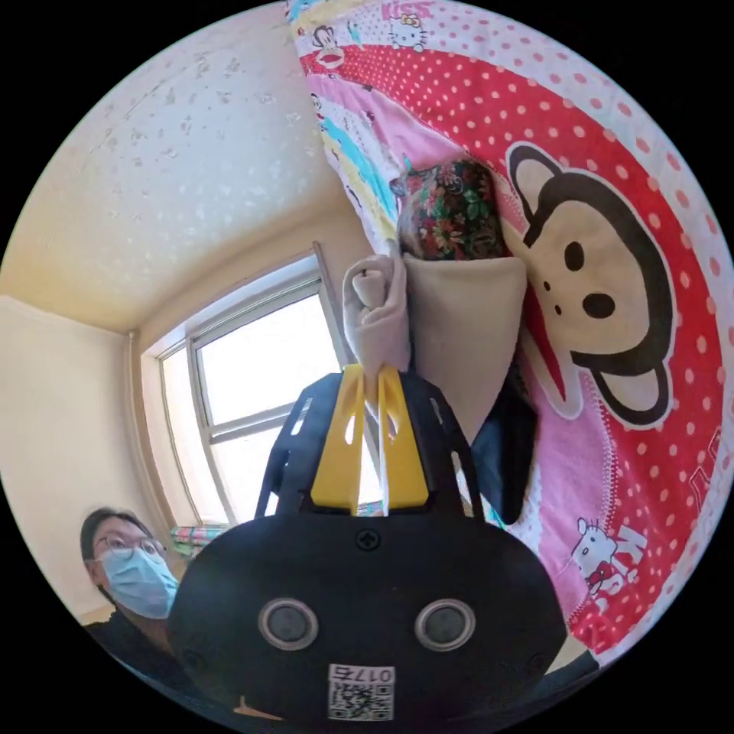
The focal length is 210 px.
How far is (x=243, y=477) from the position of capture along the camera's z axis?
1194 mm

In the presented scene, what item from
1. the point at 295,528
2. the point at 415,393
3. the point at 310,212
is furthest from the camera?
the point at 310,212

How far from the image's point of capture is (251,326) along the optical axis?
1286 millimetres

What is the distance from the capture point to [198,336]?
1299 millimetres

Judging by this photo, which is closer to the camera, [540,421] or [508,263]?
[508,263]

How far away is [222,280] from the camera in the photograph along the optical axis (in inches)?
43.59

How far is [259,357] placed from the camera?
1266mm

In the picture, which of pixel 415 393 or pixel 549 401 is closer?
pixel 415 393

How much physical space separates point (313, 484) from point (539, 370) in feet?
0.647

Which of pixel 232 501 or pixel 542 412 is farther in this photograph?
pixel 232 501

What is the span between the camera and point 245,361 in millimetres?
1278

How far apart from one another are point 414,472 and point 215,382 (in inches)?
65.35

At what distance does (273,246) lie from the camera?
107.8cm

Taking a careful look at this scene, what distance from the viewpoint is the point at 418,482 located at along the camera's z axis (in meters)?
0.063

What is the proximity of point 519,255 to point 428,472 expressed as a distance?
170 millimetres

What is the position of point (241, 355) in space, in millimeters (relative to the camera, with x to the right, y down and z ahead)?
(-833, -126, 1284)

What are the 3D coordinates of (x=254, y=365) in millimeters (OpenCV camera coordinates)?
(-719, -63, 1266)

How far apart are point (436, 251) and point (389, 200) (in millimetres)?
288

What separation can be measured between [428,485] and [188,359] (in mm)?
1860

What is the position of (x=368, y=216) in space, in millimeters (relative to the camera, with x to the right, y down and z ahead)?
(5, -455, 521)

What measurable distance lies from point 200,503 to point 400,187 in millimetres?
2172

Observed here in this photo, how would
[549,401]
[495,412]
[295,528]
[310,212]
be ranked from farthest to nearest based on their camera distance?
[310,212] → [495,412] → [549,401] → [295,528]

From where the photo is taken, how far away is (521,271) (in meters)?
0.114
